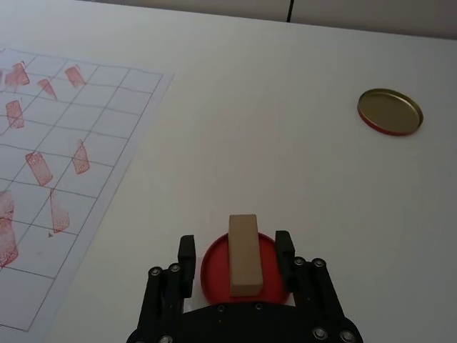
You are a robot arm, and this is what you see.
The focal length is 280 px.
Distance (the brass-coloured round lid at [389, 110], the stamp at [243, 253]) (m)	0.225
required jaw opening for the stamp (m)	0.019
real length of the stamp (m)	0.048
